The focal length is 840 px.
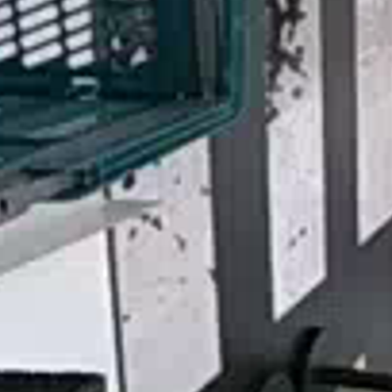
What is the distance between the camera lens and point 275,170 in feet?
8.213

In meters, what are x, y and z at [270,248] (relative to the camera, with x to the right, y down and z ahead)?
(0.229, 0.155, 2.534)

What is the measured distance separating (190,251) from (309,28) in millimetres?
898

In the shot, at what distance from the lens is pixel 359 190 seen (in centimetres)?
314.3

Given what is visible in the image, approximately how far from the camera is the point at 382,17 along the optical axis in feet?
10.519

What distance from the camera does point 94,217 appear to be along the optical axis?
0.542 m

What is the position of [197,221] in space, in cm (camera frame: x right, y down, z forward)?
(1.5, 6.1, 216.3)

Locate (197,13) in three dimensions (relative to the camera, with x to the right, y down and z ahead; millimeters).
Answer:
(2, -82, 382)

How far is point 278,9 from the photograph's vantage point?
96.11 inches

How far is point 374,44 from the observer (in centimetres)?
314.6

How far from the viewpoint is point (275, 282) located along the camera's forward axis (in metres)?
2.573

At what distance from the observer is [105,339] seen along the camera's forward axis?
601 mm

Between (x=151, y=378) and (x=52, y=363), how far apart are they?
1.534 m

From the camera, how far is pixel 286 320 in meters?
2.672
